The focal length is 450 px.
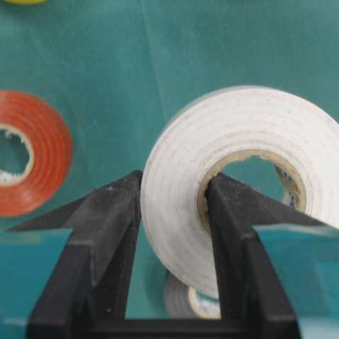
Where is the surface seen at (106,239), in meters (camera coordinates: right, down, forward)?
(-0.014, 0.015, 0.096)

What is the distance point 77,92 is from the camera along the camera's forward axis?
10.87 inches

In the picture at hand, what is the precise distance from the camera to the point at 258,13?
0.877 feet

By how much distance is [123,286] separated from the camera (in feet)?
0.440

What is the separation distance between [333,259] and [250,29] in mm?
217

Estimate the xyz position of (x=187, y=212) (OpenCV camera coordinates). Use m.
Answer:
(0.006, 0.014, 0.141)

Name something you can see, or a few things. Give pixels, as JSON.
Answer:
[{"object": "white tape roll", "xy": [250, 180]}]

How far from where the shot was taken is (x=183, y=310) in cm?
28.7

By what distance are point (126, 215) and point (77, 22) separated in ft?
0.593

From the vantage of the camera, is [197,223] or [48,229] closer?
[48,229]

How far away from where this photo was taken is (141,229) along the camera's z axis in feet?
0.955

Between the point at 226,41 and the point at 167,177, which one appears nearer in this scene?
the point at 167,177

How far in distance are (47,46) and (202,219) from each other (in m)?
0.179

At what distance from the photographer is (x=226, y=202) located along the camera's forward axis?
0.363 feet

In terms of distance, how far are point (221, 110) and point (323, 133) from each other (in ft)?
0.102

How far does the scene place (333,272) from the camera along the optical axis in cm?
7.4

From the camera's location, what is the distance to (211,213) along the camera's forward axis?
0.134m

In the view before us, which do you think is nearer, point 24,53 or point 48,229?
point 48,229
